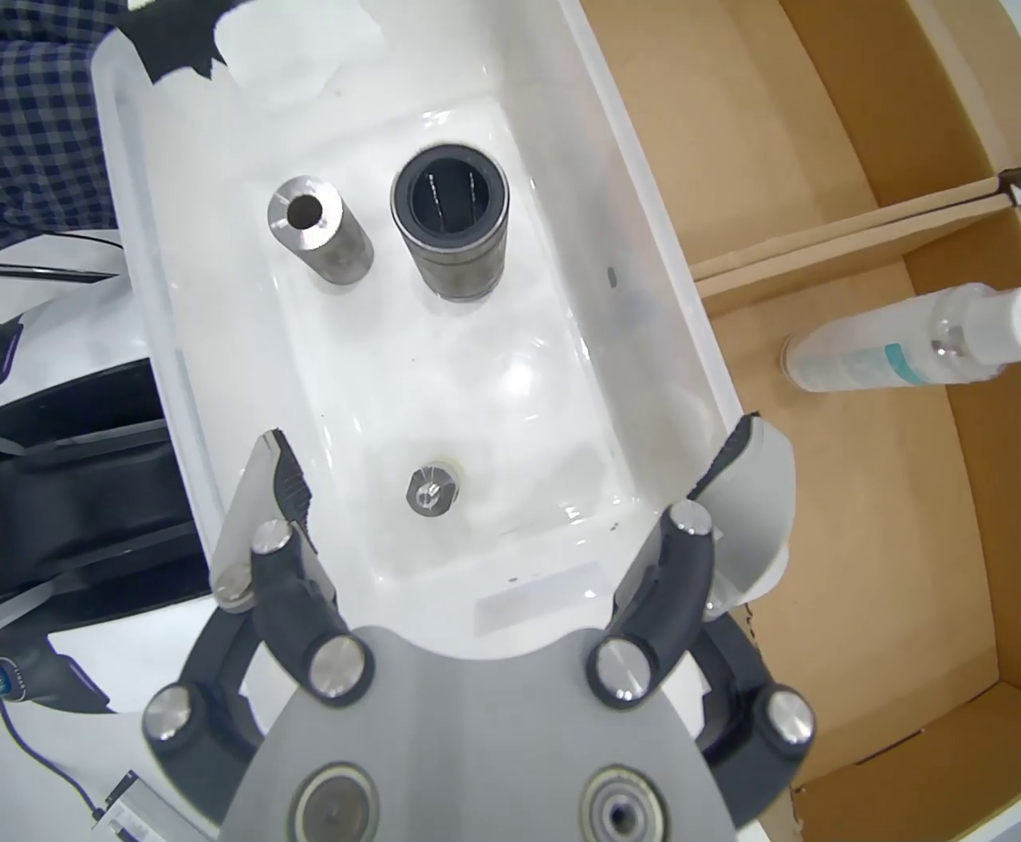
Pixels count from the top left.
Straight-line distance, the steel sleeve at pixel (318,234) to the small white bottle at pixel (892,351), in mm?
265 millimeters

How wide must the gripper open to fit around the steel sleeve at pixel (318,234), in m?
0.03 meters

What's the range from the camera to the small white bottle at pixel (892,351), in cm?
15 centimeters

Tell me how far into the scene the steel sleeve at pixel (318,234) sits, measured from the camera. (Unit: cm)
18 centimeters

